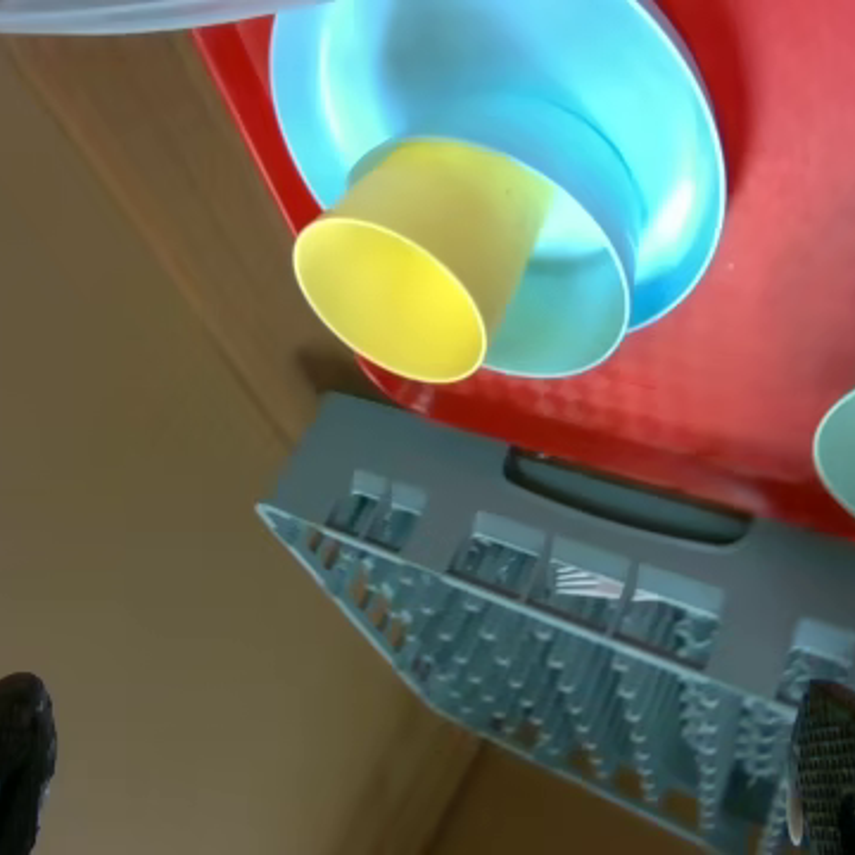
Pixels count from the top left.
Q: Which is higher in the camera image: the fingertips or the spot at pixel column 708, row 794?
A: The fingertips.
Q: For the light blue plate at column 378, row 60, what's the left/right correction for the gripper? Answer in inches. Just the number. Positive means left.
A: 0.7
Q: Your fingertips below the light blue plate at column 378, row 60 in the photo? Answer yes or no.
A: Yes.
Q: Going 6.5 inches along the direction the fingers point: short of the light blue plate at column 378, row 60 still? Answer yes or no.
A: Yes.
